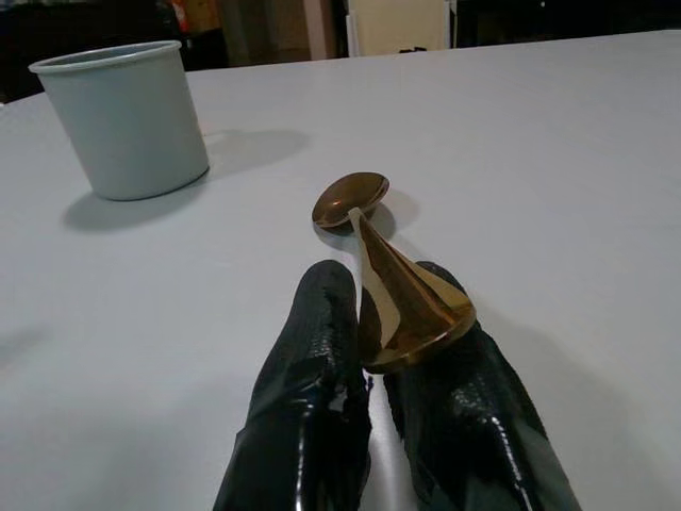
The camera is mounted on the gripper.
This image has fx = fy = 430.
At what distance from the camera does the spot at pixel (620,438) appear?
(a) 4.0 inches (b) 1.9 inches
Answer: a
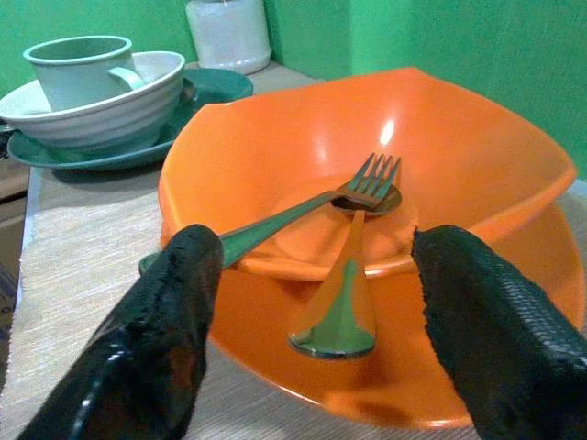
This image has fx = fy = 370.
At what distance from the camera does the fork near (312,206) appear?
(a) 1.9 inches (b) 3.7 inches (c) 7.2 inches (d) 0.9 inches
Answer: c
